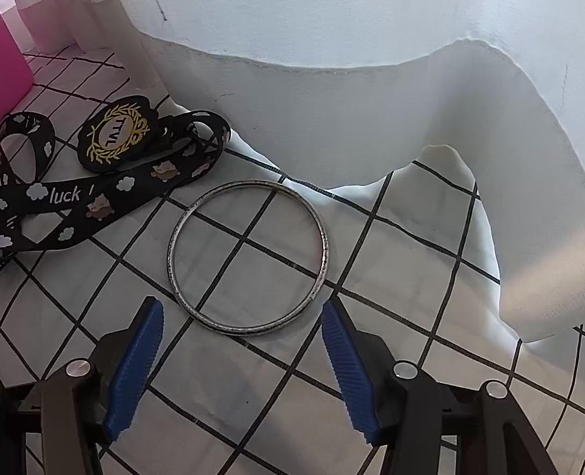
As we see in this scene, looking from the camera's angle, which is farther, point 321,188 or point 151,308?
point 321,188

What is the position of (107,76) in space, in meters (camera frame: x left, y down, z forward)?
(0.138, -0.126, 0.201)

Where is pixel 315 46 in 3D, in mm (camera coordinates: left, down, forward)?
(-9, -59, 90)

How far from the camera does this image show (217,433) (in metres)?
0.112

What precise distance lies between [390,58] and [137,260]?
0.446ft

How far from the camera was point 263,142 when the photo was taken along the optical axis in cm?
14.4

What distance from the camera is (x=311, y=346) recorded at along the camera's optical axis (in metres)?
0.128

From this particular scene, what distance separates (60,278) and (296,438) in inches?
5.37

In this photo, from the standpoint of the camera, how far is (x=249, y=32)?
0.089 meters

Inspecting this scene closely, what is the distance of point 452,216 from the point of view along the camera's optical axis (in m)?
0.151

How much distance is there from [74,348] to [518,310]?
20.1cm

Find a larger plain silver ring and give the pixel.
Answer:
(172, 259)

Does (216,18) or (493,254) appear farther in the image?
(493,254)

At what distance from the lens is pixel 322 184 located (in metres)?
0.156

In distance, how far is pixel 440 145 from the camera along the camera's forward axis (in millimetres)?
165

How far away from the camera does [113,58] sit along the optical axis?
0.210 metres

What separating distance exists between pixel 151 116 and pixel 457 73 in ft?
0.514
